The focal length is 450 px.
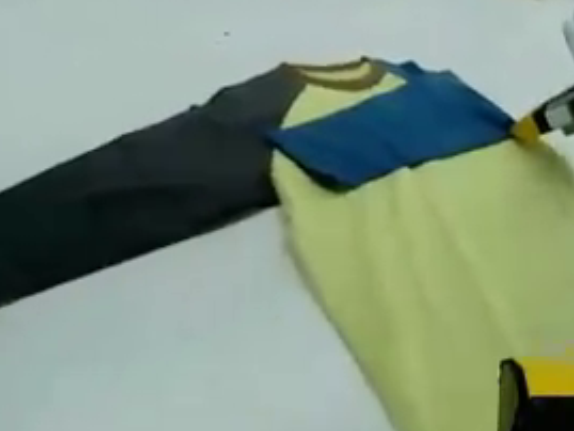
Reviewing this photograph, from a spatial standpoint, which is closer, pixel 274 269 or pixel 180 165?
pixel 274 269

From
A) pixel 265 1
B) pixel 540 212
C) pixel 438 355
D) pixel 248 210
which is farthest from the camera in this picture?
pixel 265 1

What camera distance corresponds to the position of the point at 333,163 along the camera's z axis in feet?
1.237

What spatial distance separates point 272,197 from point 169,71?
221 mm

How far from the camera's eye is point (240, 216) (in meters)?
0.329

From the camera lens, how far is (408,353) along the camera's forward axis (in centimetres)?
26.5

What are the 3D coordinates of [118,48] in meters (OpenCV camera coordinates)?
(-0.202, -0.202, 0.495)

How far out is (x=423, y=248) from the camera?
0.330 meters

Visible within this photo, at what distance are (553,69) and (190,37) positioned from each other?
24.88 inches

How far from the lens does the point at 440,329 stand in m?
0.280

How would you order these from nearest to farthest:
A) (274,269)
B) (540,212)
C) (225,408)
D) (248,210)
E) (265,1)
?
(225,408) < (274,269) < (248,210) < (540,212) < (265,1)

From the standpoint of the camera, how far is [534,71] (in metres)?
0.651

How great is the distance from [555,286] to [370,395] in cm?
19.0

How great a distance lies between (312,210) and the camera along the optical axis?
340 mm

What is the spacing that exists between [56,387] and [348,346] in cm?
17.0

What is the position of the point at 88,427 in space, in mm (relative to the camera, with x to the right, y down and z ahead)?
(-99, 114, 203)

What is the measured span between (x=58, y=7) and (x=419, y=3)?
2.208 ft

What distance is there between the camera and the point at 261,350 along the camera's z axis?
0.836 ft

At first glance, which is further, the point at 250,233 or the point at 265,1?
the point at 265,1

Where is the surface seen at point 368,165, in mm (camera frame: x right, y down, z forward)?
(70, -42, 384)

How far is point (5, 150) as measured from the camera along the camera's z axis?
33.7 centimetres

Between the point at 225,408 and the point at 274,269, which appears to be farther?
the point at 274,269
